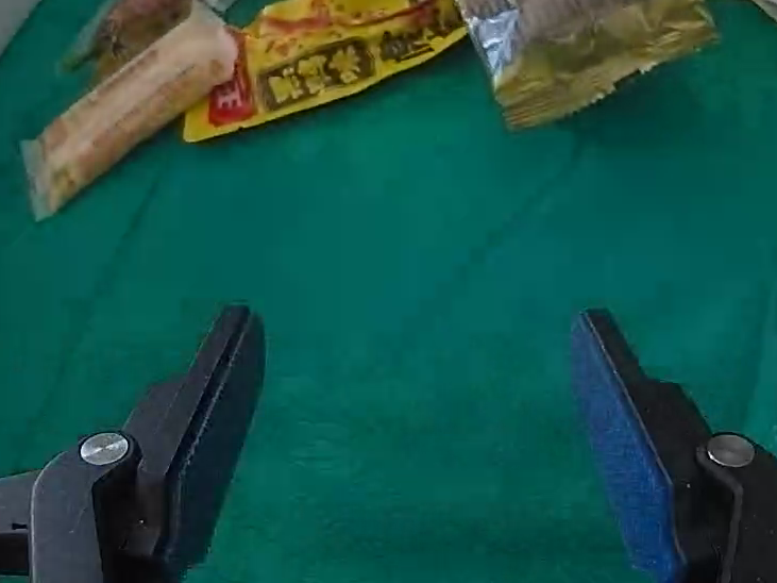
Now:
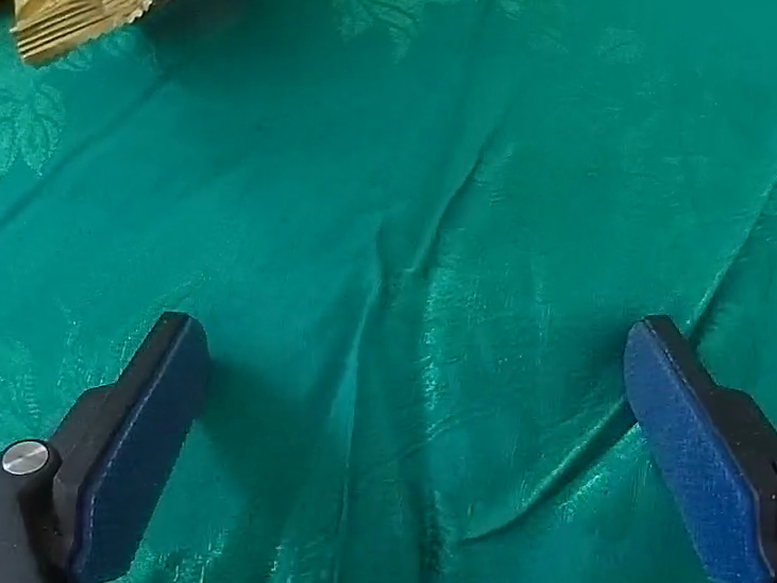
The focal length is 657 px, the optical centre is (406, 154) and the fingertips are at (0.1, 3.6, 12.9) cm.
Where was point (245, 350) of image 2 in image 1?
[683, 357]
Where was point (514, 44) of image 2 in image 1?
out of view
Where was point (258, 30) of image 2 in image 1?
[647, 102]
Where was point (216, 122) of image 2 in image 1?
[636, 179]
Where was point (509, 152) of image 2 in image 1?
out of view
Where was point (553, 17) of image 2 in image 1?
out of view
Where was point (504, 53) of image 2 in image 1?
out of view
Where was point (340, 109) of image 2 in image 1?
[722, 166]
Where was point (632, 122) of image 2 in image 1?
out of view
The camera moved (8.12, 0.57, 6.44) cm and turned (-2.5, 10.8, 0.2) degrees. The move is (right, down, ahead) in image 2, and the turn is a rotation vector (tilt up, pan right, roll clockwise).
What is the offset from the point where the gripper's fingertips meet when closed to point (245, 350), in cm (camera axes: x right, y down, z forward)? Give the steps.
Match in image 1: (683, 357)
Lens distortion: too large to triangulate
Depth by eye ≈ 11.9 cm
Right of the camera ≈ -3.1 cm
Down from the camera ≈ 3.7 cm
Offset = (right, down, depth) − fingertips = (-3.1, 3.7, 11.9) − (0.1, 3.6, 12.9) = (-3.2, 0.1, -1.0) cm
Between the fingers? maybe
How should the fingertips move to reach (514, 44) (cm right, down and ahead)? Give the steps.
Match in image 1: out of view, so can't triangulate
Depth by eye ≈ 16.4 cm
Right of the camera = (x − centre x) × depth / focal length = (514 − 406) × 16.4 / 657 = 2.7 cm
Down from the camera = (y − centre y) × depth / focal length = (44 − 154) × 16.4 / 657 = -2.7 cm
Offset = (right, down, depth) − fingertips = (2.7, -2.7, 16.4) − (0.1, 3.6, 12.9) = (2.6, -6.3, 3.5) cm
Between the fingers? no
